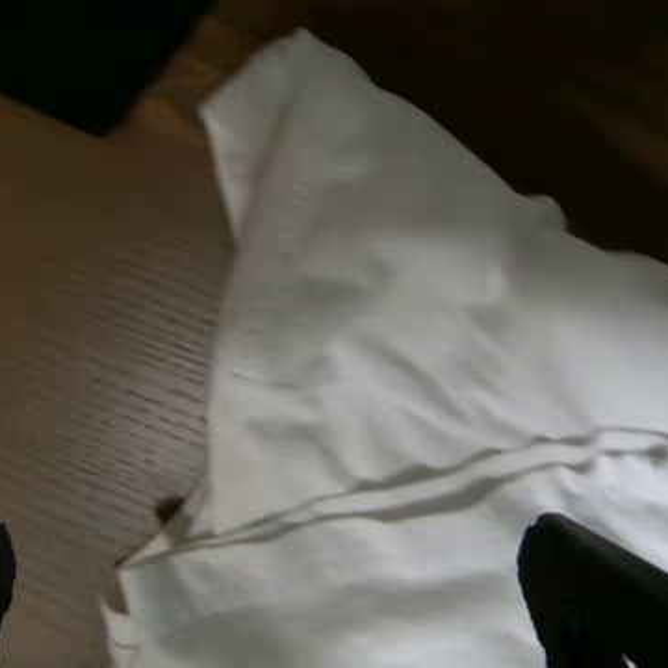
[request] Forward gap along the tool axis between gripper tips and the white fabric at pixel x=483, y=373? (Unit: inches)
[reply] 2.7 inches
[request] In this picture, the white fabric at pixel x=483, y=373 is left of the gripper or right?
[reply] right
